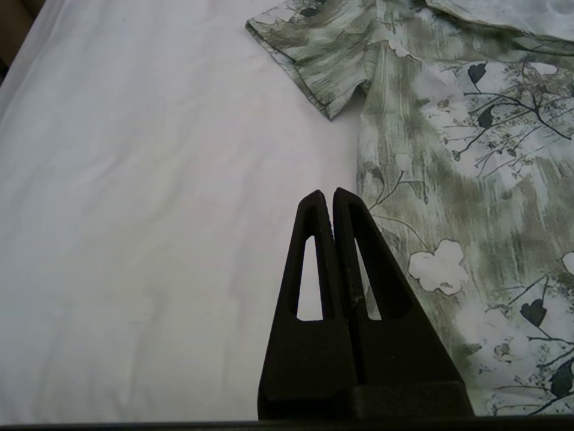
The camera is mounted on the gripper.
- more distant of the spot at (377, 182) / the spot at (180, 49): the spot at (180, 49)
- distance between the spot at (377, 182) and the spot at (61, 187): 283mm
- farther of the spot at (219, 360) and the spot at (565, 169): the spot at (565, 169)
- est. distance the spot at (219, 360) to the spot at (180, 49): 333mm
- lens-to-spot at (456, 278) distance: 288mm
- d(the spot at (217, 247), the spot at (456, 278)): 187mm
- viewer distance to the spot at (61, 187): 358mm
